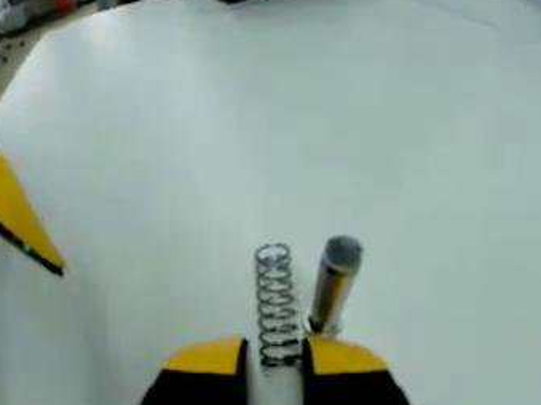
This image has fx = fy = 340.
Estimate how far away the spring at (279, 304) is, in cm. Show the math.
Actual span ≈ 1.7 cm
Endpoints: (257, 306), (297, 304)
Span in pixels = √((297 - 257)² + (306 - 304)²) = 40 px
Depth = focal length · actual span / span in pixels = 340 · 1.7 / 40 = 14.4 cm
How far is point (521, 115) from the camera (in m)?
0.24
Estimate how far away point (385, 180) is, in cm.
18.5
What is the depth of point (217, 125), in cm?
22.2
